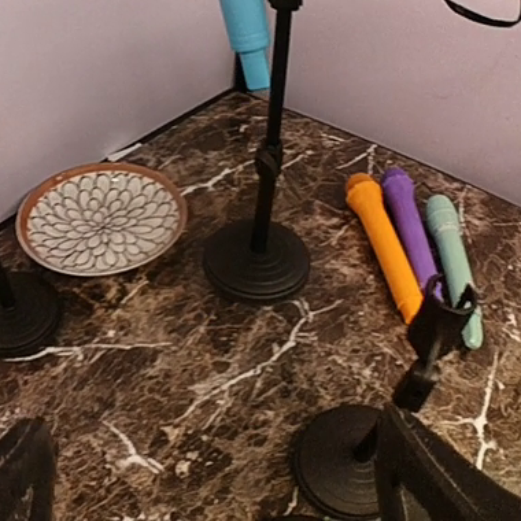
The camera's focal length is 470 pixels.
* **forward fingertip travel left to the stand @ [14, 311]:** 30.0 cm.
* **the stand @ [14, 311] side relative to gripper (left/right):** Left.
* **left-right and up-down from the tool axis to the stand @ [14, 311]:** Left 20.2 cm and down 20.8 cm.
